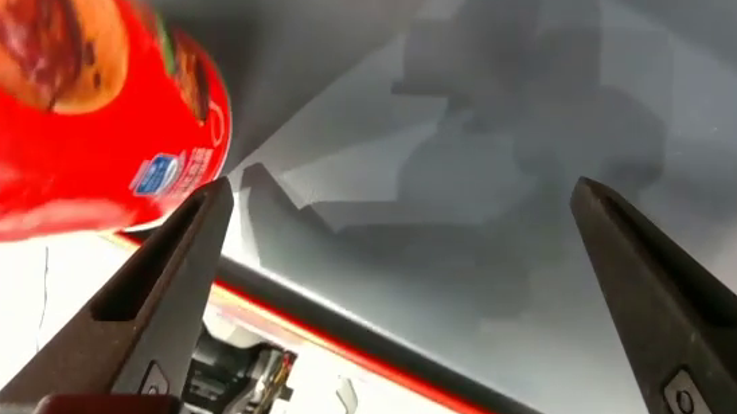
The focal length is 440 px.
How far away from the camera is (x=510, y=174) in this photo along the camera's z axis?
150 mm

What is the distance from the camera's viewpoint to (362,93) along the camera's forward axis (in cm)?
14.6

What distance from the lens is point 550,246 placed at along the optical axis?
15.2 centimetres

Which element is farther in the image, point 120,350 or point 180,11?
point 180,11

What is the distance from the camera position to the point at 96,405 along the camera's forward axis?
61 mm

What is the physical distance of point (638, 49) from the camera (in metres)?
0.153

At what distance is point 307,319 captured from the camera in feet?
0.484

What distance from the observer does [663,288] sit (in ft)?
0.281

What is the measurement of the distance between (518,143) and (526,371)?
7.8 centimetres

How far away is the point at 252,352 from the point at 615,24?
79.8cm

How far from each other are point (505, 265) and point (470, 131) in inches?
1.85

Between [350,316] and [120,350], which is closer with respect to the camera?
[120,350]

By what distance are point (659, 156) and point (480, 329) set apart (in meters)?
0.087

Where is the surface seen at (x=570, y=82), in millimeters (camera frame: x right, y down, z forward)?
(69, -42, 151)

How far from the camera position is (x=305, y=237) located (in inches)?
5.73

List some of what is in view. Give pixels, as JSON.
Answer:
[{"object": "red can", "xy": [57, 102]}]

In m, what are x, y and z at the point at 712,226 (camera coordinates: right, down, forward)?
(0.121, 0.007, 0.156)
